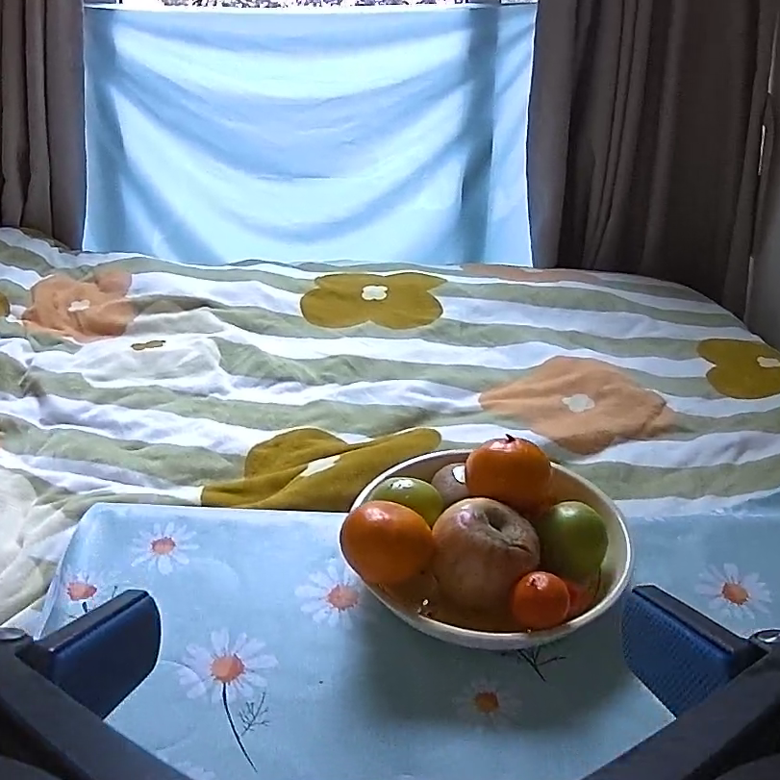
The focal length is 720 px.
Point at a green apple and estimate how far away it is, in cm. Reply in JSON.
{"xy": [573, 537], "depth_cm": 47.3}
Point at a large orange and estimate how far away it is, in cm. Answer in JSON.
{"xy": [387, 540], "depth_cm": 42.9}
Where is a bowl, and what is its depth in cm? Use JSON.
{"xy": [563, 485], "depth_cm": 54.6}
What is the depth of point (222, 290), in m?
1.335
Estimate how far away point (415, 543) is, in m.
0.437
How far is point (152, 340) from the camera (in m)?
1.205
